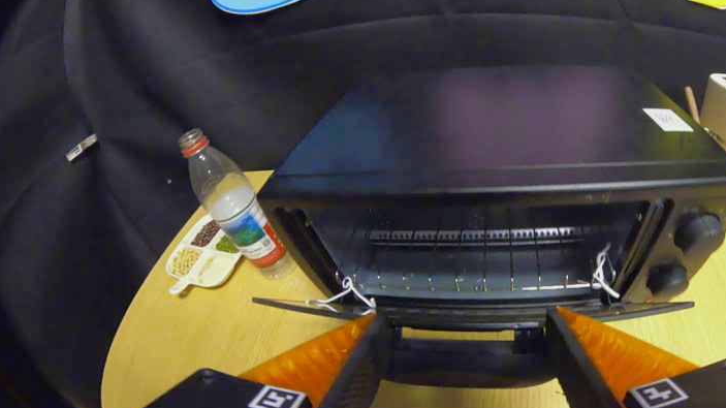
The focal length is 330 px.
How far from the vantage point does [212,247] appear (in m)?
0.499

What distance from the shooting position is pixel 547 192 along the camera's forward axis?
15.2cm

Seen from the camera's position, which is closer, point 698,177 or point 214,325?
point 698,177

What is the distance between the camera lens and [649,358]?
67 millimetres

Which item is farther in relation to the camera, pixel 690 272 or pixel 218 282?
pixel 218 282

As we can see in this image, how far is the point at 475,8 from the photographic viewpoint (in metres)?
0.428

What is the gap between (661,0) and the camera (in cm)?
28.8

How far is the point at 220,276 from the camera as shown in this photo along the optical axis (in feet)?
1.441

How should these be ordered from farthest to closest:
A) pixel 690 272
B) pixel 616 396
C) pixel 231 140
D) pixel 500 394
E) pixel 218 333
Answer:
pixel 231 140
pixel 218 333
pixel 500 394
pixel 690 272
pixel 616 396

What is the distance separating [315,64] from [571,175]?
54.5 centimetres

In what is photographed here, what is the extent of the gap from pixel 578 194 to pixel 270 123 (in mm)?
669

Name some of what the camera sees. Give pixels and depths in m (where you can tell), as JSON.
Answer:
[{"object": "cream divided dish", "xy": [203, 259], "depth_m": 0.482}, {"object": "clear plastic water bottle", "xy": [234, 205]}]

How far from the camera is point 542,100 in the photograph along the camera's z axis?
229 millimetres

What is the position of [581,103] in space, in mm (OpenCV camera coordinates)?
(170, -91, 211)

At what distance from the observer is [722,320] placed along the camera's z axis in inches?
6.35

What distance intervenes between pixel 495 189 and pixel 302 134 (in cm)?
60.1

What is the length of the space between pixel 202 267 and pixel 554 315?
1.615ft

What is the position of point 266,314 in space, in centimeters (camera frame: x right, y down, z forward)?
(-12.7, 15.3, 37.6)
